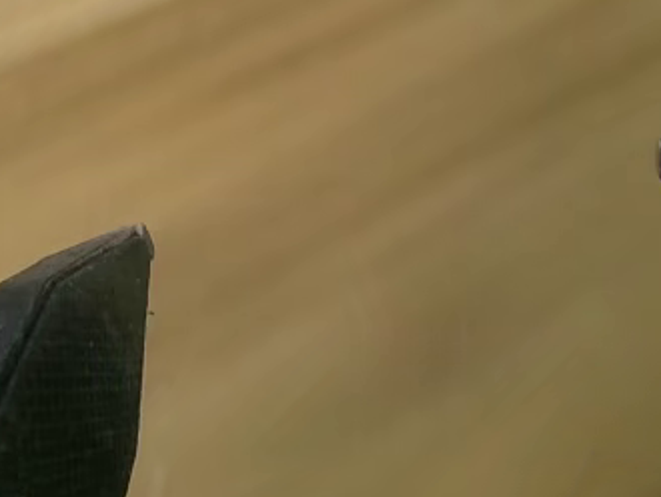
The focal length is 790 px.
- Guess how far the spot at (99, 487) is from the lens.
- approximately 8 centimeters
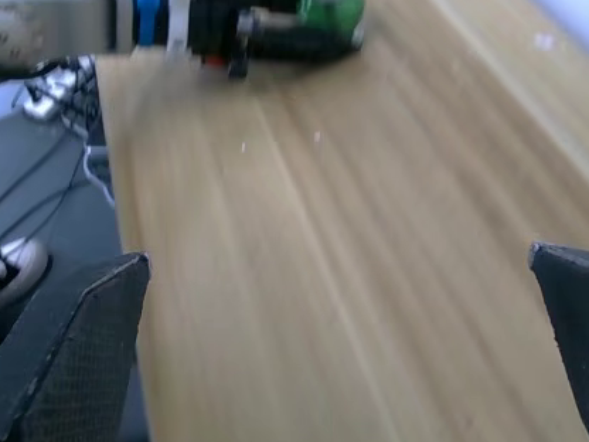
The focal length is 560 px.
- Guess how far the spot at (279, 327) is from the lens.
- approximately 28 centimeters
